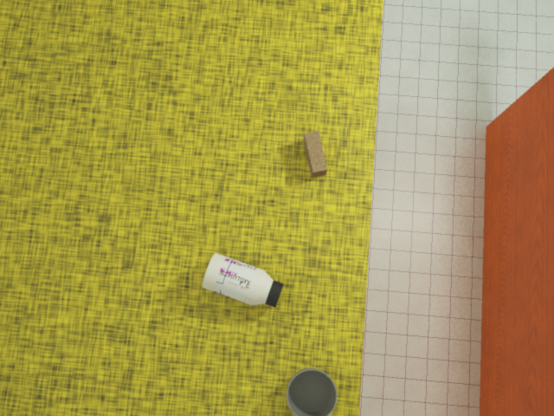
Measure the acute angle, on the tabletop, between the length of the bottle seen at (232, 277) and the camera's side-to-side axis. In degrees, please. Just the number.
20

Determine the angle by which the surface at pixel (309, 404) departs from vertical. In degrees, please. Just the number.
90

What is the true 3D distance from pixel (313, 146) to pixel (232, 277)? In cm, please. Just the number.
19.1

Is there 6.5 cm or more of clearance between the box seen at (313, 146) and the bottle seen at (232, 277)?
yes

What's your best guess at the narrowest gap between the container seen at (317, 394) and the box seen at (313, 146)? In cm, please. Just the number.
23.3

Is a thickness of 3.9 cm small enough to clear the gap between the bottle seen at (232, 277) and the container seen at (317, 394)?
yes

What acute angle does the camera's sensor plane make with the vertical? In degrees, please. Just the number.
80

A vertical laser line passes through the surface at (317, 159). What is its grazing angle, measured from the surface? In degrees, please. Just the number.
90

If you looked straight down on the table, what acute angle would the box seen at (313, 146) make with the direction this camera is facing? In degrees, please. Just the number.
8

